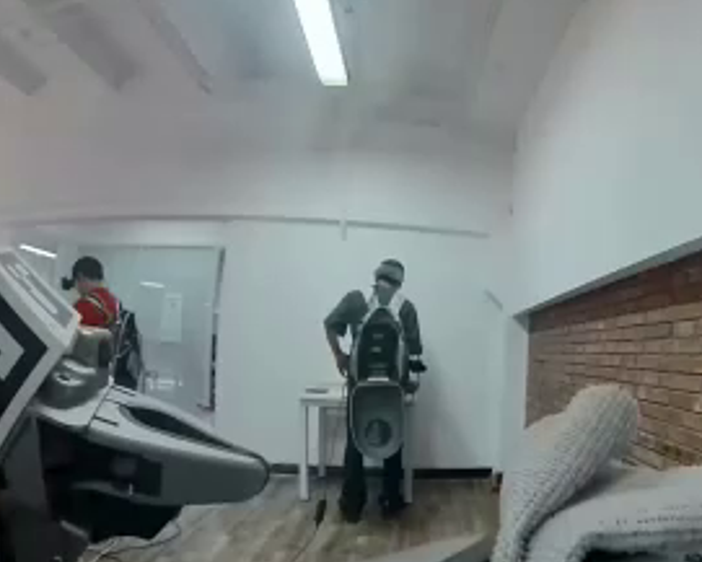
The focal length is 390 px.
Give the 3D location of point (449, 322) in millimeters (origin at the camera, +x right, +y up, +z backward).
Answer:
(802, -340, -3216)

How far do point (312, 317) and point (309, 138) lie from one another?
1.598 meters

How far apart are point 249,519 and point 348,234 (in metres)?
2.306

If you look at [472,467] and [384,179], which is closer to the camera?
[472,467]

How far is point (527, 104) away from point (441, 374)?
239.6 cm

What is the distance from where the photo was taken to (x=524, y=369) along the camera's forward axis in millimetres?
2915

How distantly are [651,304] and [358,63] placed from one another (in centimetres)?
280.2

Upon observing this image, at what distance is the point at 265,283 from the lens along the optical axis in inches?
141.56

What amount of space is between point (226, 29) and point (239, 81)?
27.18 inches

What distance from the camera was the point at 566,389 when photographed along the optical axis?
195.0 centimetres

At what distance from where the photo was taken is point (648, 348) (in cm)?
111.6

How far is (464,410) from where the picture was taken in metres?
3.057

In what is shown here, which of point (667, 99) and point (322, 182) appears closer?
point (667, 99)

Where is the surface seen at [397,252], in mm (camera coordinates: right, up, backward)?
(386, 247, -3416)

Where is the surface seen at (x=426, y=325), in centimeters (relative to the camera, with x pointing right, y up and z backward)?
(61.0, -36.3, -325.7)

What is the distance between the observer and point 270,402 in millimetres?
3405

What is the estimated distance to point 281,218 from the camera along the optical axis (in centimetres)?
365.1

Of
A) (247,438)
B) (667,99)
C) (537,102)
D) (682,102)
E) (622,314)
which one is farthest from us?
(247,438)

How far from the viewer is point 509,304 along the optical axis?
301.8 centimetres

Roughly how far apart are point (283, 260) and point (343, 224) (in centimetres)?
59.5

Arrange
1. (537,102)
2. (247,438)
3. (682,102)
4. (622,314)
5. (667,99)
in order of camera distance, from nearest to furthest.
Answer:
(682,102) < (667,99) < (622,314) < (537,102) < (247,438)

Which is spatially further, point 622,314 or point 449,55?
point 449,55

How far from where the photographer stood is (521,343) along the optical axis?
9.710 feet
